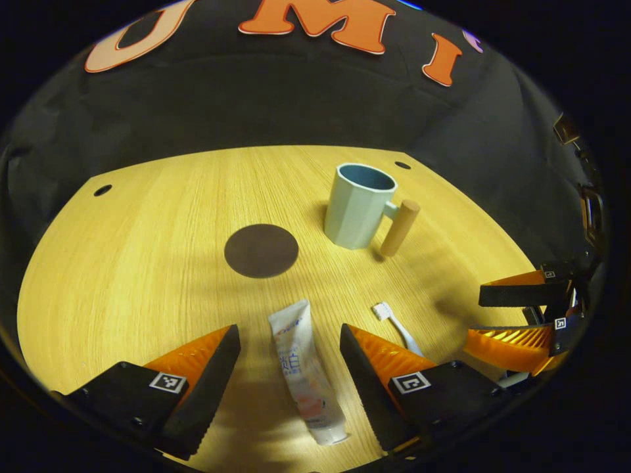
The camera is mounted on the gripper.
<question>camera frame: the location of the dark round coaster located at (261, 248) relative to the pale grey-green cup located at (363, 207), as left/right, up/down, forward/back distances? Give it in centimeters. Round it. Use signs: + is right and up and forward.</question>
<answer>-13, -6, 5</answer>
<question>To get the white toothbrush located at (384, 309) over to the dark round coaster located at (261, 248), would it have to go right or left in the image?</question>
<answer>left</answer>
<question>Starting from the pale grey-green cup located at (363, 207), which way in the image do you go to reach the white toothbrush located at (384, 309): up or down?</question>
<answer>down</answer>
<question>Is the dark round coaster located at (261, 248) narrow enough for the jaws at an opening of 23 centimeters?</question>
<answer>yes</answer>
